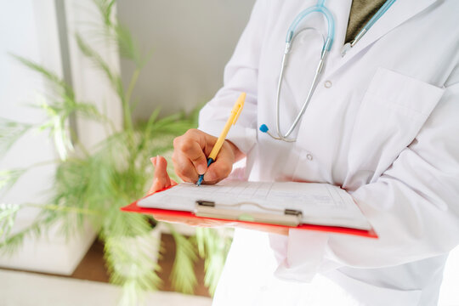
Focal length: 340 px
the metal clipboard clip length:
0.089 metres.
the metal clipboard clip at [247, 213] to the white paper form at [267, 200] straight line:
0.044 metres.
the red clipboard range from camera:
0.322 metres.
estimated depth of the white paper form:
0.322 metres.
